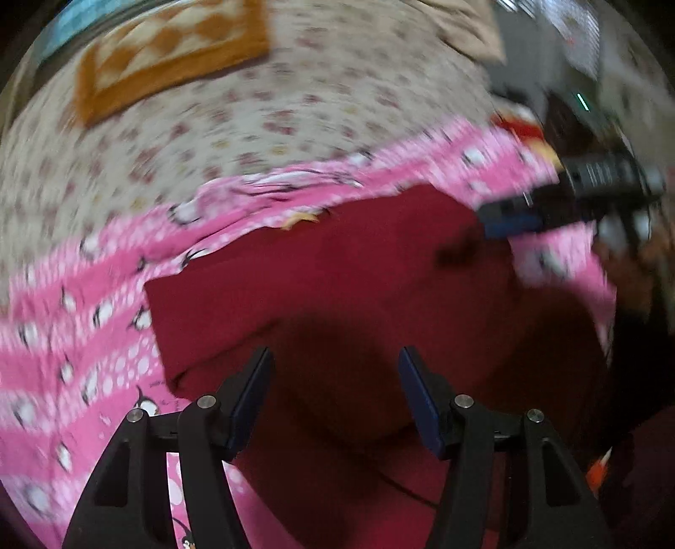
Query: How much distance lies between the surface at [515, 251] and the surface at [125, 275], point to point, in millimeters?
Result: I get 582 mm.
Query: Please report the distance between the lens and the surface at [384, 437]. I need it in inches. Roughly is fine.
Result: It's roughly 6 in from the lens.
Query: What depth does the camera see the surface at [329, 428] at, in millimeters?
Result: About 158 mm from the camera.
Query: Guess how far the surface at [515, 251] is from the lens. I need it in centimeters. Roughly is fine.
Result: 28 cm.
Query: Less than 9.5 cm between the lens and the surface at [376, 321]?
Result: Nope.
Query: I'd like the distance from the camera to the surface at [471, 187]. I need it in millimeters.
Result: Depth: 412 mm.
